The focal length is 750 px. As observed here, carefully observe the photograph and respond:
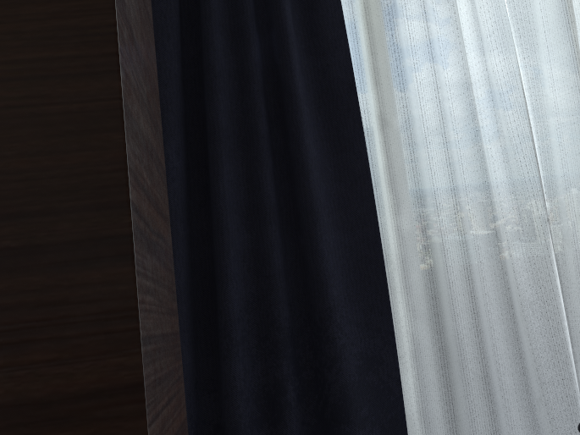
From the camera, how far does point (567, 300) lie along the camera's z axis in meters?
2.49

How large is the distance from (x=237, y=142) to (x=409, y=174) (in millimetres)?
583

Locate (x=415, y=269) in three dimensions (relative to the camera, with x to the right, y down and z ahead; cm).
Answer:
(42, 17, 248)

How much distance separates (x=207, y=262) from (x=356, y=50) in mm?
886

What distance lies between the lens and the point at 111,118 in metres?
0.76

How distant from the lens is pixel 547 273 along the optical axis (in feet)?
8.21

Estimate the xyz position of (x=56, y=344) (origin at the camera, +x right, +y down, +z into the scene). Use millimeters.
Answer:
(-219, 119, 723)

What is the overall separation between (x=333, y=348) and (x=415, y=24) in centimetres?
117

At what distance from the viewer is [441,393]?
2.42m

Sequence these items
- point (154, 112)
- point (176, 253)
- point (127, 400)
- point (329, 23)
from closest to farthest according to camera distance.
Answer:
point (127, 400), point (154, 112), point (176, 253), point (329, 23)

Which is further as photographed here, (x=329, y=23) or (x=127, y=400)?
(x=329, y=23)

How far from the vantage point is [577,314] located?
98.6 inches

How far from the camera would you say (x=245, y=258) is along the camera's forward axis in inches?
93.9

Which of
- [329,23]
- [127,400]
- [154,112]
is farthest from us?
[329,23]

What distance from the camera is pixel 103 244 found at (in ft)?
2.42

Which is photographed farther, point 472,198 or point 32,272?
point 472,198

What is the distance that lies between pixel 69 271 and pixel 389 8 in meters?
2.06

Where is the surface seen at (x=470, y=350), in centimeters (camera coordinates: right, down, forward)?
(59, 44, 247)

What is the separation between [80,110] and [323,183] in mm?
1708

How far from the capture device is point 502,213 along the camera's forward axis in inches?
101

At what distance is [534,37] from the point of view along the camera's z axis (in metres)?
2.61

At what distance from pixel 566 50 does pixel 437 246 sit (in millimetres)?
848

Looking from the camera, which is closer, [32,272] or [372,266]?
[32,272]
